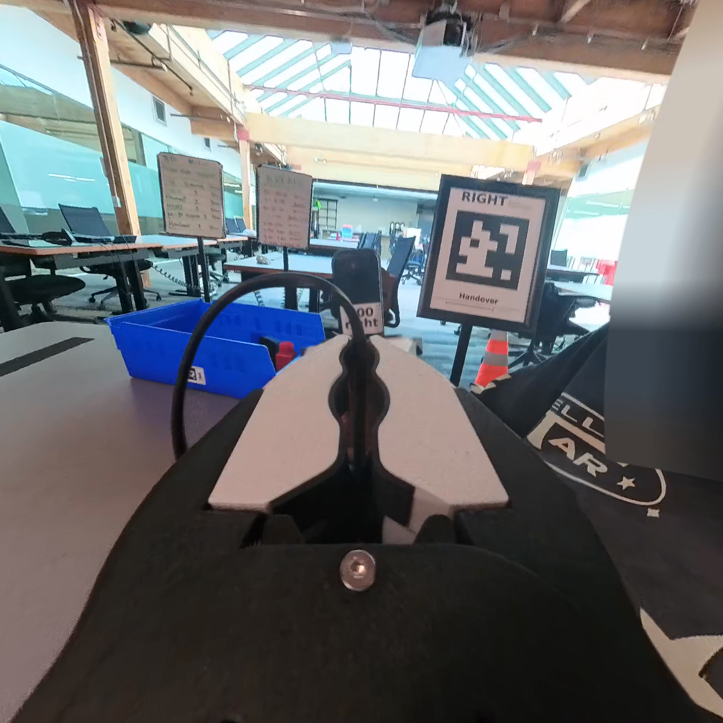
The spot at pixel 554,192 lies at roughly 0.631 m from the camera.
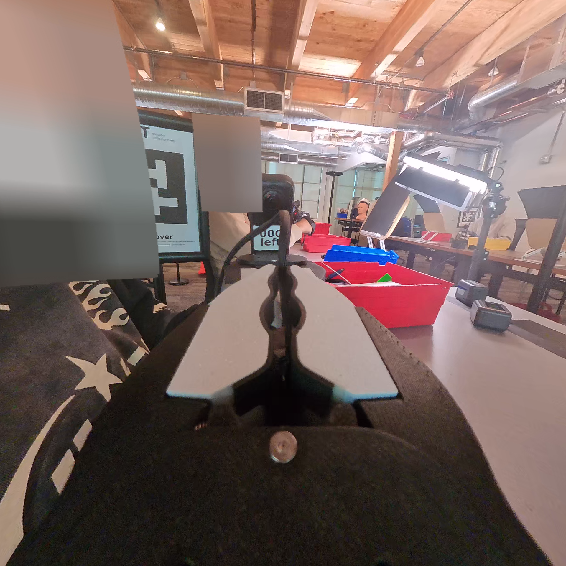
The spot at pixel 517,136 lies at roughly 4.295 m from the camera.
